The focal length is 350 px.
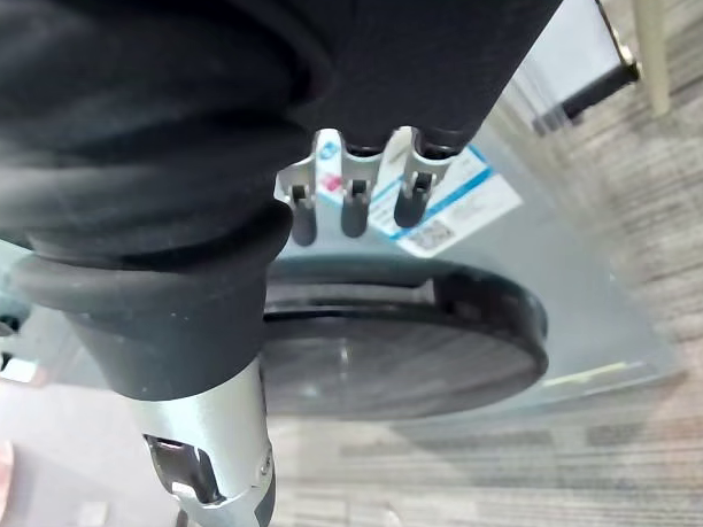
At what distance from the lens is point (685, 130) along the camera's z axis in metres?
0.576

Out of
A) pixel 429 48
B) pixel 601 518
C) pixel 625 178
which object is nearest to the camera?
pixel 429 48

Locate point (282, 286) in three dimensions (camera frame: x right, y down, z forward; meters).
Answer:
(-0.049, 0.016, 0.243)

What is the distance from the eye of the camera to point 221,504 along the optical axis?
0.260ft

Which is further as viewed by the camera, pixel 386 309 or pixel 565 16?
pixel 565 16

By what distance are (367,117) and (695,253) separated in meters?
0.678

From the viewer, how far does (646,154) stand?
612 mm

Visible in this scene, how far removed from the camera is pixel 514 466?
620 millimetres

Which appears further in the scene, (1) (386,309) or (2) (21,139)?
(1) (386,309)

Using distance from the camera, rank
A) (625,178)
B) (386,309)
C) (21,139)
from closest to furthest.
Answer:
(21,139), (386,309), (625,178)

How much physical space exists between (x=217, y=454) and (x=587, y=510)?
68.5 cm

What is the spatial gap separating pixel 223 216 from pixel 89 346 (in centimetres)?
3.5

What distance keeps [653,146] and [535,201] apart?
593mm

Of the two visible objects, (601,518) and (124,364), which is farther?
(601,518)

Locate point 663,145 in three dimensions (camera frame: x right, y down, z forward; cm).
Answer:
(52.1, -19.8, 59.5)

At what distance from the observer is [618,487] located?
1.656 feet

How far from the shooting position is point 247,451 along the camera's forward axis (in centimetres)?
7.9

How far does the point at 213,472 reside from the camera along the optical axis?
75mm

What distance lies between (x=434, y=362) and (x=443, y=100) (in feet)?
0.903

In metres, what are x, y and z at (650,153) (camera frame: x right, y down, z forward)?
(0.509, -0.187, 0.606)

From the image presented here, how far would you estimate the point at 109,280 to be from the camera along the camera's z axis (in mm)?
48

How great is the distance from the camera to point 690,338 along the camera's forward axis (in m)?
0.498
